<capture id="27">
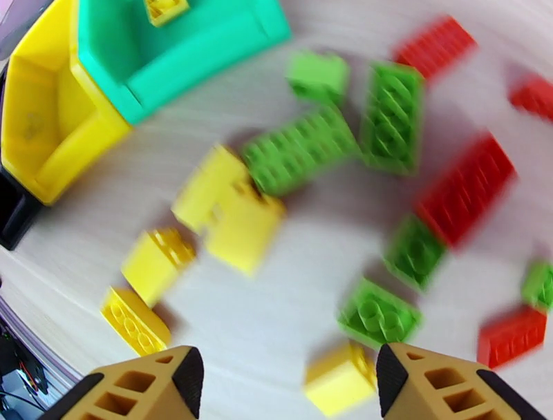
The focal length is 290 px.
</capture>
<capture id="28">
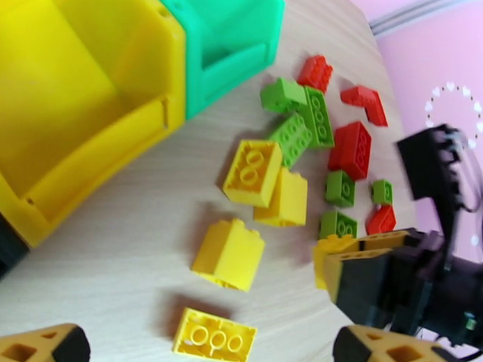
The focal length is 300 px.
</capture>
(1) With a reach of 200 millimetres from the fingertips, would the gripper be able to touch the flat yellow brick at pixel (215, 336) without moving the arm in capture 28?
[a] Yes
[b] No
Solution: a
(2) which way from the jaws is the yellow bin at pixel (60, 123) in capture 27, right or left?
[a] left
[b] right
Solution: a
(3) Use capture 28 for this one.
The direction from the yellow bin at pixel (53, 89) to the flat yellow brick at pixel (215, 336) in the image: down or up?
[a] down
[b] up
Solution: a
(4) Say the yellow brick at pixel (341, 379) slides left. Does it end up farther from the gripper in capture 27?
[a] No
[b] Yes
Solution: a
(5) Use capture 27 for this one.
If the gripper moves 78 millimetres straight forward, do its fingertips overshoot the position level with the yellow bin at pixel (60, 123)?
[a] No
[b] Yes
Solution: a
